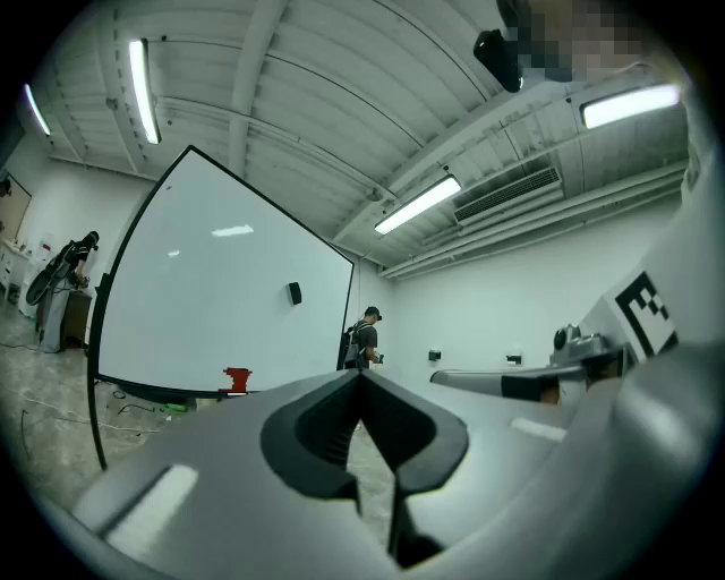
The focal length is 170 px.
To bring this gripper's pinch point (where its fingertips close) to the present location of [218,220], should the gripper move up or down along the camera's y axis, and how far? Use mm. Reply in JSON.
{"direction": "up", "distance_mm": 297}

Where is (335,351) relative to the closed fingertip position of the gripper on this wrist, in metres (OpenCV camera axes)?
(-0.167, 0.318, 0.860)

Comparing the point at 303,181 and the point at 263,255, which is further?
the point at 303,181

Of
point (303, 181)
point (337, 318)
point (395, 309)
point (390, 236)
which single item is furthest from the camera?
point (395, 309)

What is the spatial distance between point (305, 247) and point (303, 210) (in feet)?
5.600

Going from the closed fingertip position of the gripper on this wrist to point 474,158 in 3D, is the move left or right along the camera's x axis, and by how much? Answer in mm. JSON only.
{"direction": "right", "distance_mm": 985}

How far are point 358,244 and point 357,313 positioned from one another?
1117 millimetres

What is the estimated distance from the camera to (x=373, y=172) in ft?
4.971

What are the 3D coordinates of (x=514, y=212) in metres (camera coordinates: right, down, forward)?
(1.515, -0.767, 1.287)

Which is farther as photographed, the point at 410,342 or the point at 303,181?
the point at 410,342

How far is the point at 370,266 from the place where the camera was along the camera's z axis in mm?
2921

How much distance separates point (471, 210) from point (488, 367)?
173.9 centimetres

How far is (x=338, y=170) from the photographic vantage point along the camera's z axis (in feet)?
5.101

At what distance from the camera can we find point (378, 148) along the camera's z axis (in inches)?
50.14

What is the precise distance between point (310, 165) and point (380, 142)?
2.469 feet

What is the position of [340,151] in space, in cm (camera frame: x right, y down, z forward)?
(-20.8, -128.3, 132.9)

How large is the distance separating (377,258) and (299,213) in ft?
4.700

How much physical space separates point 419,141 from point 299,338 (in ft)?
5.662

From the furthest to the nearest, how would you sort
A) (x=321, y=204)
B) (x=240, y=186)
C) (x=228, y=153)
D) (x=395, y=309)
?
1. (x=395, y=309)
2. (x=321, y=204)
3. (x=228, y=153)
4. (x=240, y=186)

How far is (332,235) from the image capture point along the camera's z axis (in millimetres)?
2578

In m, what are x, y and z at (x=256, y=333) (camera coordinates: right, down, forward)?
(-0.413, 0.174, 0.593)

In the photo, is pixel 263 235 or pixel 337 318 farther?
pixel 337 318

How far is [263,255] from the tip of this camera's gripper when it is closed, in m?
0.693

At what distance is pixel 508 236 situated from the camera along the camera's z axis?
1470mm

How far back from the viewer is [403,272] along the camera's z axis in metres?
2.662

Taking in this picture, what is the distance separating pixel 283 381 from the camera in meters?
0.669

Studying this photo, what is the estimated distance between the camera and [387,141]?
3.908ft
